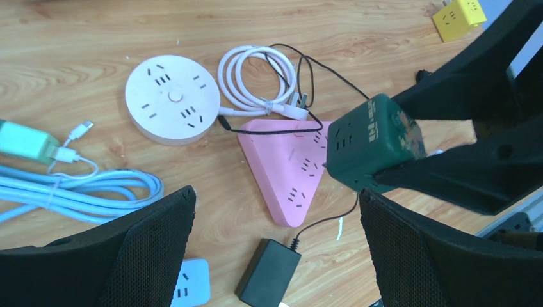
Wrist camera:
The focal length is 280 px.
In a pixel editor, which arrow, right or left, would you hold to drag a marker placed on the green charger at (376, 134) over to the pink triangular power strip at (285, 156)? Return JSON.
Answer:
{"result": "left"}
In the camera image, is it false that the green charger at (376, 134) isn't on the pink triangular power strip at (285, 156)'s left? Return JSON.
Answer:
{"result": "no"}
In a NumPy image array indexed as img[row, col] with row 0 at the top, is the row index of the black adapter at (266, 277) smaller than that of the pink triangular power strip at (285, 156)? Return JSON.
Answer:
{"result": "no"}
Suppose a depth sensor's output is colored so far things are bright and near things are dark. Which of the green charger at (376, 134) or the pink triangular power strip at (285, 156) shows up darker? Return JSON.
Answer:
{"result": "the green charger"}
